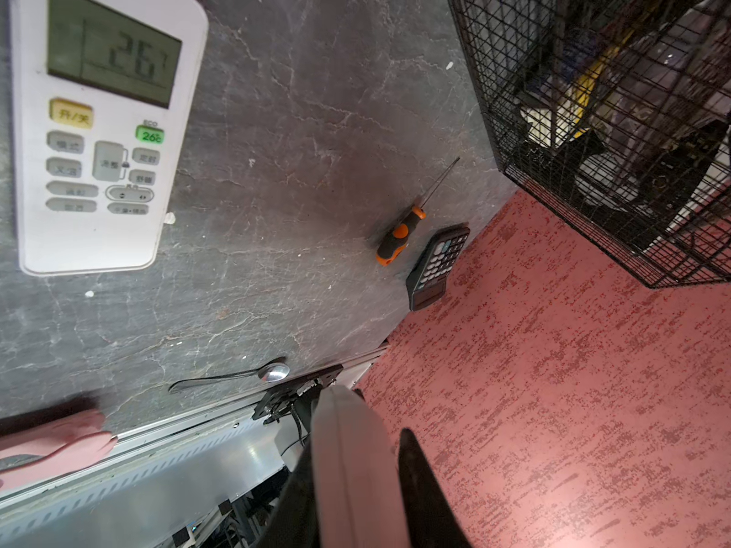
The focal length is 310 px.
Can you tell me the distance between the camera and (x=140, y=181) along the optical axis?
0.14 meters

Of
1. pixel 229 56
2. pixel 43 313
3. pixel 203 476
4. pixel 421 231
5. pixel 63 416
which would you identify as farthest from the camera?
pixel 203 476

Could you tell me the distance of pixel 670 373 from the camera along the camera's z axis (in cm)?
55.9

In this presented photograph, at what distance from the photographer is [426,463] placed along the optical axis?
79mm

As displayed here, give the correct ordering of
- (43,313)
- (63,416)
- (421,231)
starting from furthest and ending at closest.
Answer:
(421,231)
(63,416)
(43,313)

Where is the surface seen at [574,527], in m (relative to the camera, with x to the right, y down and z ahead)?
(0.415, 0.470, 0.619)

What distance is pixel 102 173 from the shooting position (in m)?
0.13

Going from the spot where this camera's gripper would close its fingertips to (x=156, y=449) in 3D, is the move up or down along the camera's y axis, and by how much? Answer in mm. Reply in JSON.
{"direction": "down", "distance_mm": 146}

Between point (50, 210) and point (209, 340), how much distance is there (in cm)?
18.6

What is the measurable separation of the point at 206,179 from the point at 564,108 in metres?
0.34

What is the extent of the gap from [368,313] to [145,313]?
0.37m

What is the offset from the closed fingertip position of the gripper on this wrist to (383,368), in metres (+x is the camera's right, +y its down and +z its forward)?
(0.050, 0.190, 0.746)

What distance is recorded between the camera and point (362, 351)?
70.1 centimetres

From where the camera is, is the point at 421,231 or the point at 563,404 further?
the point at 563,404

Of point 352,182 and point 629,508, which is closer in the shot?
point 352,182

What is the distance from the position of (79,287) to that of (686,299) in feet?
2.71

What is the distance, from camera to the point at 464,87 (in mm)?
291

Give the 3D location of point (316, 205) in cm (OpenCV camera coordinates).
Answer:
(-4.3, -5.6, 26.5)

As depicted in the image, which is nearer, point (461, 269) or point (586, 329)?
point (586, 329)

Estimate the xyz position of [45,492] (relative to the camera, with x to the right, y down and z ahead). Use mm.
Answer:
(-299, 190, 284)

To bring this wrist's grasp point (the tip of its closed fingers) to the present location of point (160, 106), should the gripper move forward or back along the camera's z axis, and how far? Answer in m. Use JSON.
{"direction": "forward", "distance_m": 0.036}

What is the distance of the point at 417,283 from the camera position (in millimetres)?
539

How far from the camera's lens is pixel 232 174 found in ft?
0.64

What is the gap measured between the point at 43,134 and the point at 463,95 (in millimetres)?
304

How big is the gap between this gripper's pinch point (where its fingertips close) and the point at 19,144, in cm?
15.7

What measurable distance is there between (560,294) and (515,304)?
3.42 inches

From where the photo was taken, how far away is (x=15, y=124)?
106mm
